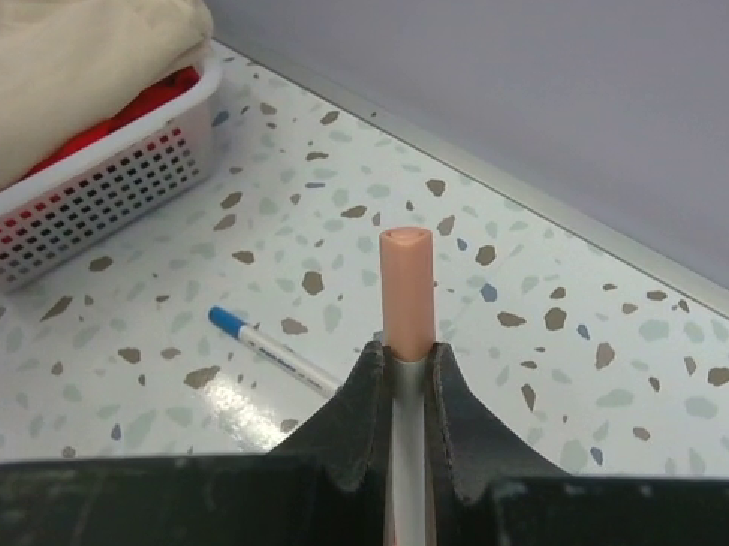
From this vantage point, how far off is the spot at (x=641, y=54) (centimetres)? I'd estimate 33.8 centimetres.
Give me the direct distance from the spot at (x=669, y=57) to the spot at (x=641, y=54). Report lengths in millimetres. I get 18 millimetres.
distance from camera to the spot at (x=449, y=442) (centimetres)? Approximately 8.4 centimetres.
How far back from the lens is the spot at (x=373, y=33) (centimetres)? 50.4 centimetres.
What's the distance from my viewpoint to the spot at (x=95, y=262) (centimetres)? Around 48.3 centimetres.
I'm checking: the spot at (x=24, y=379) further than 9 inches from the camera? yes
